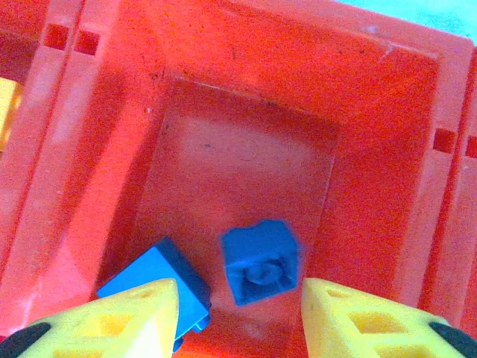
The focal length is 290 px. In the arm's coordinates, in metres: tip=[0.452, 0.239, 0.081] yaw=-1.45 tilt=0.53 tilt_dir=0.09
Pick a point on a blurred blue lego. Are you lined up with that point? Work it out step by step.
Blurred blue lego: at (261, 261)
Going straight down, the gripper lands at: (238, 266)
Gap right in the image ≈ 0.010 m
Gap up in the image ≈ 0.002 m
Image right, in the arm's axes = (cos(yaw), sin(yaw)) = (cos(-1.45), sin(-1.45)) = (0.121, -0.993)
Image up, in the arm's axes = (-sin(yaw), cos(yaw)) = (0.993, 0.121)
Move = gap right * image right + gap up * image up = 0.010 * (0.121, -0.993) + 0.002 * (0.993, 0.121) = (0.003, -0.010) m
New position = tip + move = (0.452, 0.239) + (0.003, -0.010) = (0.455, 0.229) m
Distance to move = sqrt(0.003^2 + (-0.010)^2) = 0.010 m
Lined up (within 0.02 m)? 0.010 < 0.02, so yes
